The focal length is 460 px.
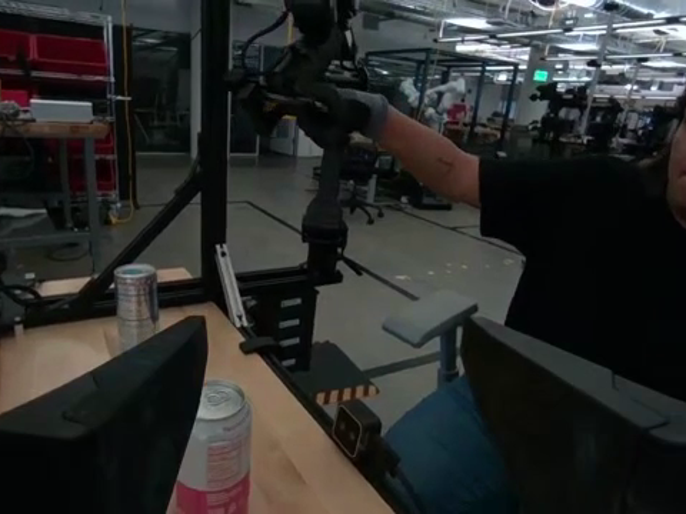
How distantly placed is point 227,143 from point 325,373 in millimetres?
1498

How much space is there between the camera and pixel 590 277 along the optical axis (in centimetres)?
66.6

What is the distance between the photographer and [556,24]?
5.130m

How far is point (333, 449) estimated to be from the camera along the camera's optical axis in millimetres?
506

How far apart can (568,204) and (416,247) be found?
3.561 meters

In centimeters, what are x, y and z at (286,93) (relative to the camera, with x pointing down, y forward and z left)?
(-24.5, 69.1, 8.6)

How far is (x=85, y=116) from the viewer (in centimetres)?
240.0

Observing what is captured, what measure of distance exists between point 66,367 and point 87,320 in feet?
0.462

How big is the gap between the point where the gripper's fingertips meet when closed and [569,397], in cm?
4.9

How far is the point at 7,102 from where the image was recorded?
226.2 centimetres

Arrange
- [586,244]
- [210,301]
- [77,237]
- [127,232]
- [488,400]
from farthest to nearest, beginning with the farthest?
[127,232] > [77,237] > [210,301] > [586,244] > [488,400]

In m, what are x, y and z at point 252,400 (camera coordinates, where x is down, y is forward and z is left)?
(0.180, 0.571, 0.115)

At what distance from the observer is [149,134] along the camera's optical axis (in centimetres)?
485.5

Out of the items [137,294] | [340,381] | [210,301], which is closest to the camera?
[137,294]

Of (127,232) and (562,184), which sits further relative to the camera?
(127,232)

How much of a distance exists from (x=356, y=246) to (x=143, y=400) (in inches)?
159.98

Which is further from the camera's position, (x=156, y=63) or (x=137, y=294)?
(x=156, y=63)

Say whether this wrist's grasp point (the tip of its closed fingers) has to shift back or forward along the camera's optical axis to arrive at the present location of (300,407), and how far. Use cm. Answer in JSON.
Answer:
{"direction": "forward", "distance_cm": 46.1}

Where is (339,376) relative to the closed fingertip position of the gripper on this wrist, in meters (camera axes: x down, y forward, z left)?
(0.515, 1.968, 0.021)

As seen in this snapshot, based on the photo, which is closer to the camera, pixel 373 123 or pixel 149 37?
pixel 373 123

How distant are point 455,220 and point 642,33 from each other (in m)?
2.638

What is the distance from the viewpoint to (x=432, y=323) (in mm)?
896

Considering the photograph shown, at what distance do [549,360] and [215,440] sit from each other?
318 mm

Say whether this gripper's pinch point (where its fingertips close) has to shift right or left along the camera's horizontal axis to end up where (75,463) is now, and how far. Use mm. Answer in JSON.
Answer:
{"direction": "left", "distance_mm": 32}

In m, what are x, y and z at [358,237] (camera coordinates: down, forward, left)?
(-0.180, 4.384, -0.129)

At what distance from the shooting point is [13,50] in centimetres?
336.1

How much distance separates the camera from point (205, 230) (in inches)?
30.99
